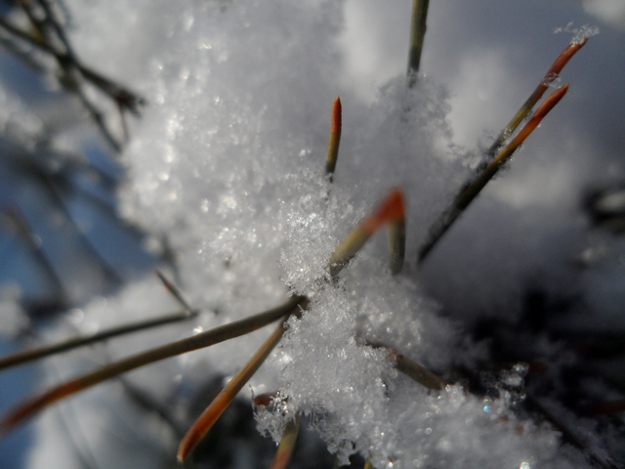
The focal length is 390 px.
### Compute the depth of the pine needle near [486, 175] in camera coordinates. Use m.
That's 0.036 m.

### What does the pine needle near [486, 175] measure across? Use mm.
Approximately 1 mm.

